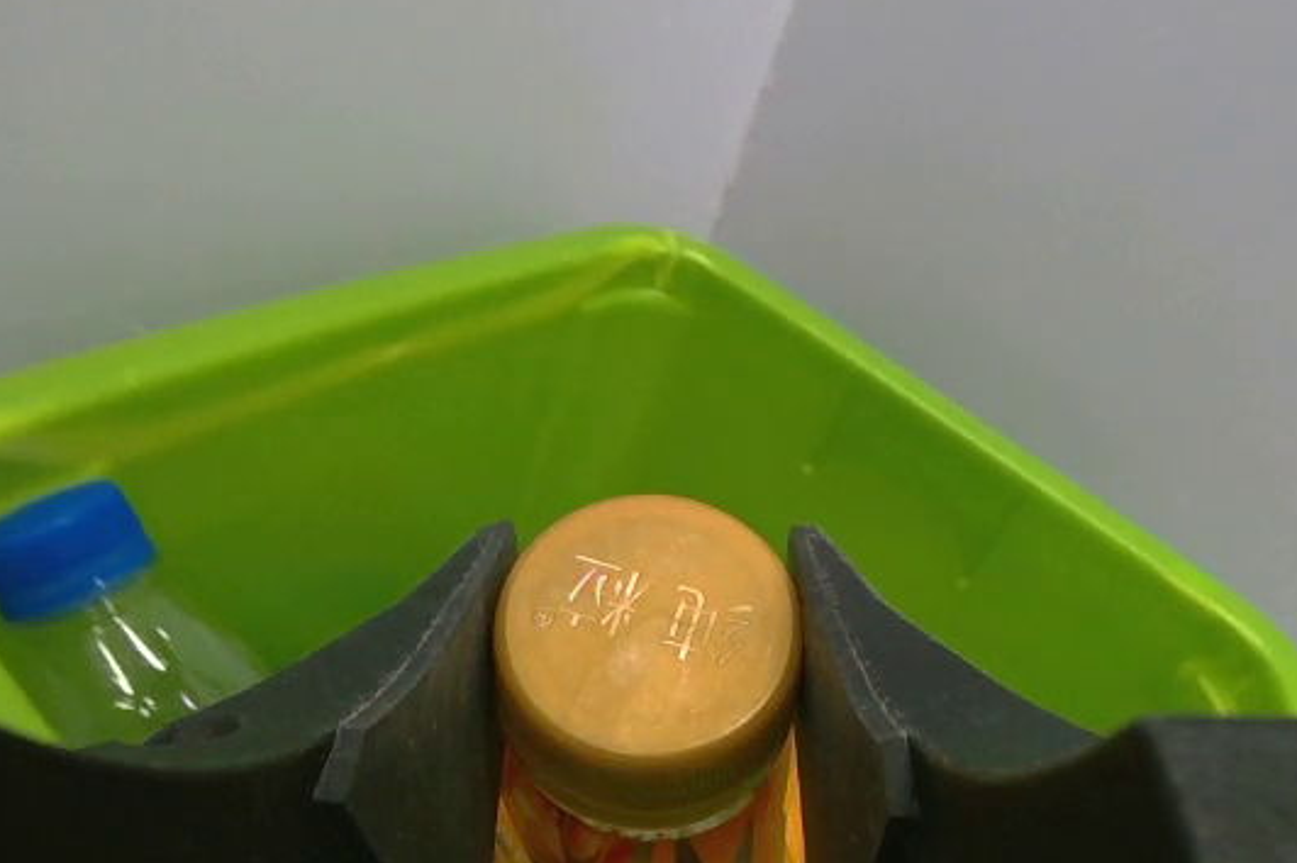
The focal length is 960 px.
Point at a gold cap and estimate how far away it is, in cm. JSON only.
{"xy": [649, 610], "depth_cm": 11.7}
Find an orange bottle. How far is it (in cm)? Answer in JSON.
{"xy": [649, 844], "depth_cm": 11.8}
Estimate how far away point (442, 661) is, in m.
0.096
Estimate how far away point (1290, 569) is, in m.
0.392
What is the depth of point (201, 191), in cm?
26.7
